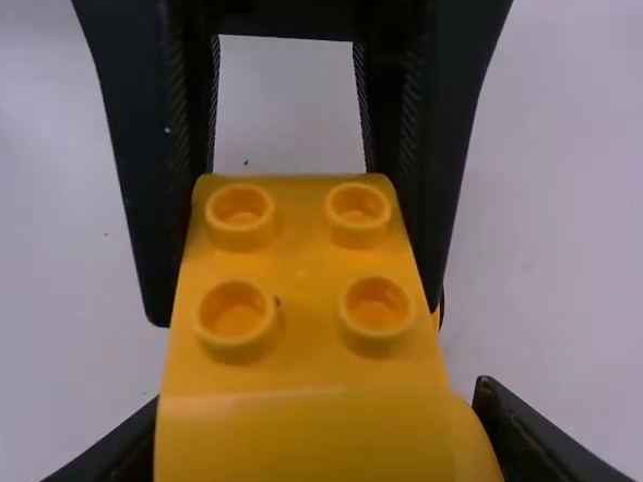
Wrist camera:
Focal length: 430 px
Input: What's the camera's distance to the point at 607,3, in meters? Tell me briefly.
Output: Around 0.277 metres.
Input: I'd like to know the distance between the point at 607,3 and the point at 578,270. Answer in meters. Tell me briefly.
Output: About 0.242 metres, straight-line.
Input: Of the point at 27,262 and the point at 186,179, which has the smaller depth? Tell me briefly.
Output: Looks like the point at 186,179.
